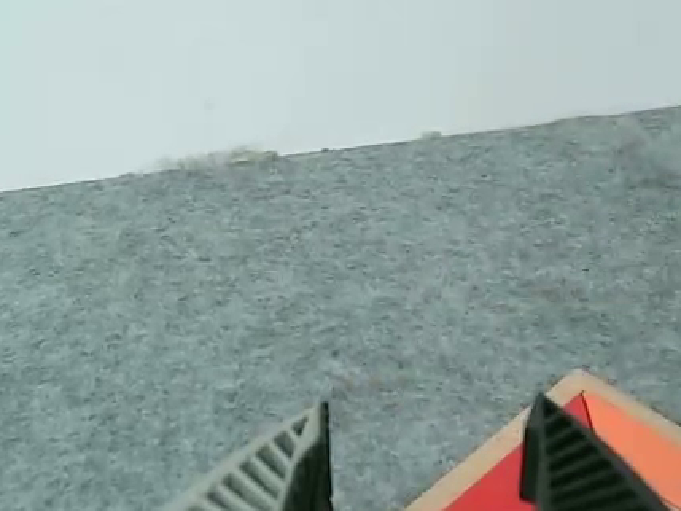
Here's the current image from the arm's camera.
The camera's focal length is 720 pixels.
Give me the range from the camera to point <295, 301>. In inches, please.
13 in
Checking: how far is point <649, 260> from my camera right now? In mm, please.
344 mm
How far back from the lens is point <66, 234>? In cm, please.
38 cm
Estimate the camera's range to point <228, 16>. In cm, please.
40 cm
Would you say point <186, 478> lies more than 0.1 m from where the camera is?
yes
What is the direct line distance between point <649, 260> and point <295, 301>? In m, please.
0.17 m
